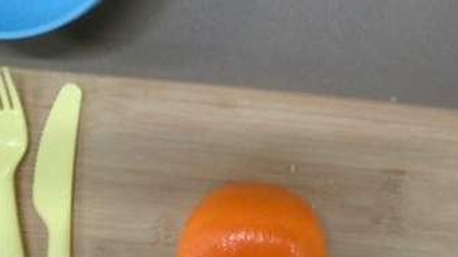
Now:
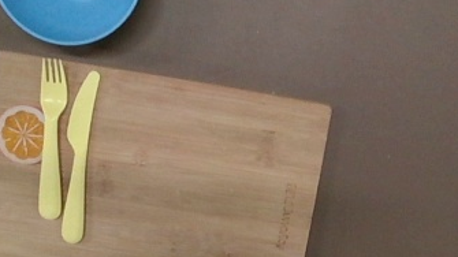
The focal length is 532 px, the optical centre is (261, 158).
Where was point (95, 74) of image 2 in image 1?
[72, 89]
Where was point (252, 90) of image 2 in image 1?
[356, 98]
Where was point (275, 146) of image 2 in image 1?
[405, 197]
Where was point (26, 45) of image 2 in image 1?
out of view
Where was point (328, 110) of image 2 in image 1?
out of view
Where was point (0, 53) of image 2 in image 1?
out of view
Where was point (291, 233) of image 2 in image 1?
out of view
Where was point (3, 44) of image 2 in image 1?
out of view
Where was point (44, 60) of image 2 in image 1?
out of view
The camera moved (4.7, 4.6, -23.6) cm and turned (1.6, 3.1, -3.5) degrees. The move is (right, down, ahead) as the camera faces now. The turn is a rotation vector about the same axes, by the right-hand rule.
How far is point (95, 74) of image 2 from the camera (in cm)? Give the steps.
In image 1: (72, 89)
Lens distortion: small
With the camera's turn undone = (72, 89) rotated by (-1.6, -3.1, 3.5) degrees = (44, 90)
Shift in x = 44 − 95 = -51 px
Pixels from centre = 44 − 261 = -217 px
Depth = (focal length × move right − pixels from centre × move ahead) ÷ shift = (532 × 4.7 − (-217) × (-23.6)) ÷ (-51) = (2500.4 − 5121.2) ÷ (-51) = -2620.8 ÷ (-51) = 51.4 cm
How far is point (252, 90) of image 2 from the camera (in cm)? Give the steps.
In image 1: (356, 98)
Lens distortion: small
With the camera's turn undone = (356, 98) rotated by (-1.6, -3.1, 3.5) degrees = (329, 118)
Shift in x = 329 − 252 = 77 px
Pixels from centre = 329 − 261 = 68 px
Depth = (focal length × move right − pixels from centre × move ahead) ÷ shift = (532 × 4.7 − 68 × (-23.6)) ÷ 77 = (2500.4 − (-1604.8)) ÷ 77 = 4105.2 ÷ 77 = 53.3 cm
